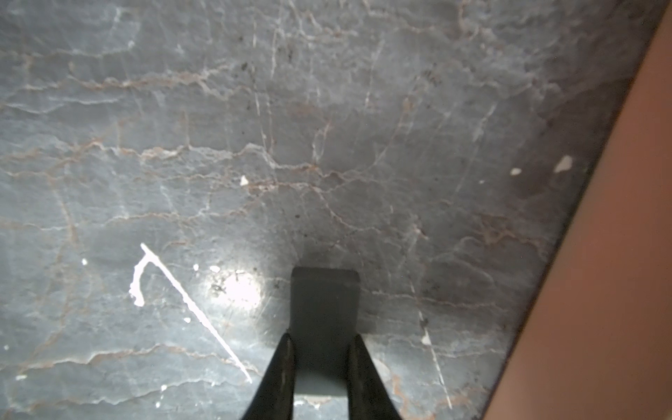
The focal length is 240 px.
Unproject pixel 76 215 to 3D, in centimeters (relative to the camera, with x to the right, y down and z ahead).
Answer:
(-9.2, 0.2, 8.7)

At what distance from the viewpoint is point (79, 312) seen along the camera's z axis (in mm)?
96

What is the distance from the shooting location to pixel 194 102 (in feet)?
0.26

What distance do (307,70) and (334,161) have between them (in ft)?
0.10

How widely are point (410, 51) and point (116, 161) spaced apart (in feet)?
0.35

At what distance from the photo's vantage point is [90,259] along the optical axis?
0.09 m

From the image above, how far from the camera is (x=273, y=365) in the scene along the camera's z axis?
2.96 inches

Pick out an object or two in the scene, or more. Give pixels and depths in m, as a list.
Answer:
- grey eraser (324,301): 0.085 m

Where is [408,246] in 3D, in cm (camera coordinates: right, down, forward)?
(3.2, 1.3, 9.1)

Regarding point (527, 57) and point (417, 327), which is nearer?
point (527, 57)

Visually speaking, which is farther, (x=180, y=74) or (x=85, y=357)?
(x=85, y=357)

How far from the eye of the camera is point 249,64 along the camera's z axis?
0.08 metres

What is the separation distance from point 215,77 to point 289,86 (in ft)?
0.08

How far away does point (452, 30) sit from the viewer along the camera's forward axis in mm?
76

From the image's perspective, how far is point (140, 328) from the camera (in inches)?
3.83

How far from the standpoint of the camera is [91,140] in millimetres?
82
